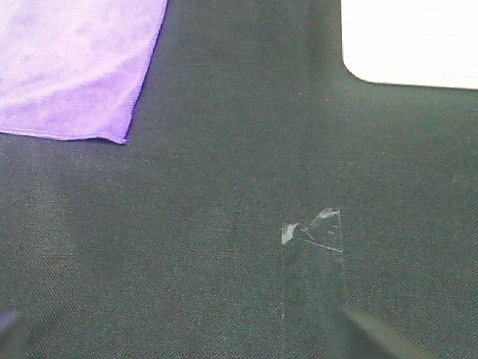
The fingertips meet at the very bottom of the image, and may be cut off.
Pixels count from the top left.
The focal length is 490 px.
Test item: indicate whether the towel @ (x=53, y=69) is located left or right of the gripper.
Left.

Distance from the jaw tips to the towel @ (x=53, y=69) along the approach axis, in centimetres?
Around 41.7 cm forward.

